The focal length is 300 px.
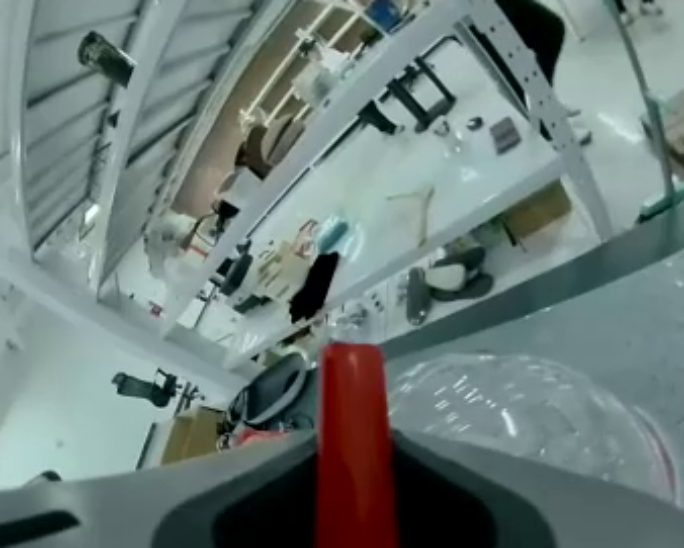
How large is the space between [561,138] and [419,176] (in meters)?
0.547

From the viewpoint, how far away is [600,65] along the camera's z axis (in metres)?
1.378

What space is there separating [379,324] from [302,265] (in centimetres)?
49.6

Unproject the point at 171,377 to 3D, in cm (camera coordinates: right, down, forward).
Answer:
(-252.5, 149.3, 406.0)

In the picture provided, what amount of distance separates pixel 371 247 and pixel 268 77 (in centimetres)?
576.1

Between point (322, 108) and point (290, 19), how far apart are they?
556.8 centimetres

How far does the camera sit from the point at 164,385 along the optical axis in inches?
155.63

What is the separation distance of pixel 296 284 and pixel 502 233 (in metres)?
0.864

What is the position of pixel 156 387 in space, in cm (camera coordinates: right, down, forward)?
(-265.8, 159.0, 386.4)

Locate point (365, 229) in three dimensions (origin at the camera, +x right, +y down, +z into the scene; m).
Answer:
(0.090, -0.175, 1.186)

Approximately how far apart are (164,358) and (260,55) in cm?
571.5

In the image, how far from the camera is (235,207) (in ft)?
3.305

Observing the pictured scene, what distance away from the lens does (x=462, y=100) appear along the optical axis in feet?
8.619

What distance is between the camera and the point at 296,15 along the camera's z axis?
4390 mm

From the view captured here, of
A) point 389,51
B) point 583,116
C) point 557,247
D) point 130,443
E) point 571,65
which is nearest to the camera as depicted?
point 389,51

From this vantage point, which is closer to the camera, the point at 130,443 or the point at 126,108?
the point at 126,108

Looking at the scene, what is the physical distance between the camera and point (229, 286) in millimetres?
1711

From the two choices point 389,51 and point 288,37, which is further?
point 288,37

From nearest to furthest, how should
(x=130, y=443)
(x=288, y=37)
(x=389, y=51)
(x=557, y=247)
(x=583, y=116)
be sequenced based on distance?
(x=389, y=51), (x=557, y=247), (x=583, y=116), (x=130, y=443), (x=288, y=37)

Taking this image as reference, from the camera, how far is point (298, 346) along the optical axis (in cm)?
176.5

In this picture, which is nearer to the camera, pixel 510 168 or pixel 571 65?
pixel 510 168

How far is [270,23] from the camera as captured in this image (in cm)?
455.1

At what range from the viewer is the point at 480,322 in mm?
852
